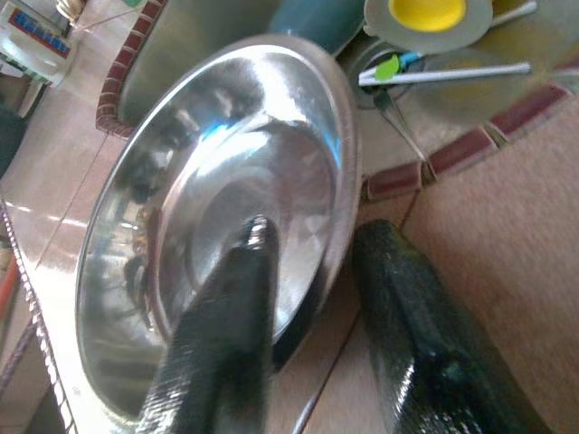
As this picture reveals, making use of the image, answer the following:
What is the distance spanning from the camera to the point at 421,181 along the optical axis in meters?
0.108

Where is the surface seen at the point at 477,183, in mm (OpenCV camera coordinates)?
(51, -8, 98)

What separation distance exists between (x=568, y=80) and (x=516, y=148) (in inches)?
0.84

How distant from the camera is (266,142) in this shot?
167 millimetres

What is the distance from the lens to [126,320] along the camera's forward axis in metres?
0.168

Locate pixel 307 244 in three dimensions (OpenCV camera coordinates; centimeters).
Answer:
(0.6, 1.1, 12.5)

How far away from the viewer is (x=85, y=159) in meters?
0.332

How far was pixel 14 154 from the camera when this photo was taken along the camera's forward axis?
58.3 centimetres

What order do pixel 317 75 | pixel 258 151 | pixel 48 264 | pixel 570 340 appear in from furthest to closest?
pixel 48 264 → pixel 258 151 → pixel 317 75 → pixel 570 340

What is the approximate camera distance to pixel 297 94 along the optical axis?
0.144 meters

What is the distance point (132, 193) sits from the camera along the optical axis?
0.651 feet

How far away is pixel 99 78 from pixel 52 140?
0.352 feet

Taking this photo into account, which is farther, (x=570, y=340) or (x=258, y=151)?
(x=258, y=151)

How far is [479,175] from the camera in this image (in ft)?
0.321

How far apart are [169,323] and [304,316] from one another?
0.320ft

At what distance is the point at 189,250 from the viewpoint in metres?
0.180

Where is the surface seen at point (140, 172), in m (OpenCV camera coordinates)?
(-0.082, -0.023, 0.199)

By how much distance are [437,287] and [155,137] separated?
169 mm

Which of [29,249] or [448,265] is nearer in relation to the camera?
[448,265]

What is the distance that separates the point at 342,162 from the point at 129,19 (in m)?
0.427

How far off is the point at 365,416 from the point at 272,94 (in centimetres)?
12.6

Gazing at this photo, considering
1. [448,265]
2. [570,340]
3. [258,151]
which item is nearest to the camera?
[570,340]
